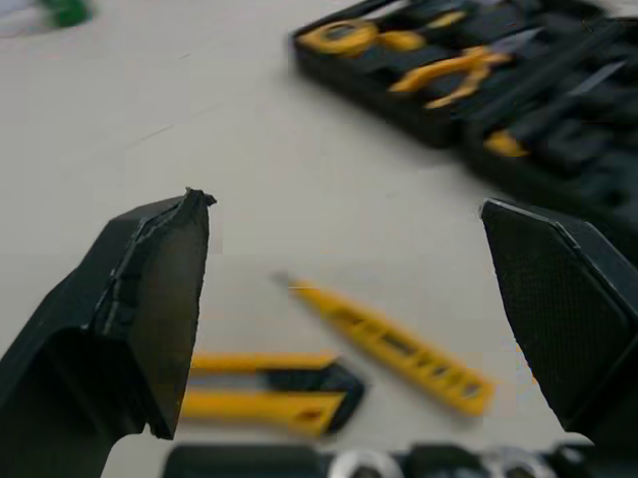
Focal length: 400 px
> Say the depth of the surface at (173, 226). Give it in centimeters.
Its depth is about 7.2 cm.
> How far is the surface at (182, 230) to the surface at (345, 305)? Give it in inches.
Roughly 6.5 in.
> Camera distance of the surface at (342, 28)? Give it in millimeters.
The camera is 352 mm from the surface at (342, 28).
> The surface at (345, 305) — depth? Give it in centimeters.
Looks like 23.0 cm.
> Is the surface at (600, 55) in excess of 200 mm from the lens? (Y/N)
Y
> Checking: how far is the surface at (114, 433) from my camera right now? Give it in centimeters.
6.4 cm or so.
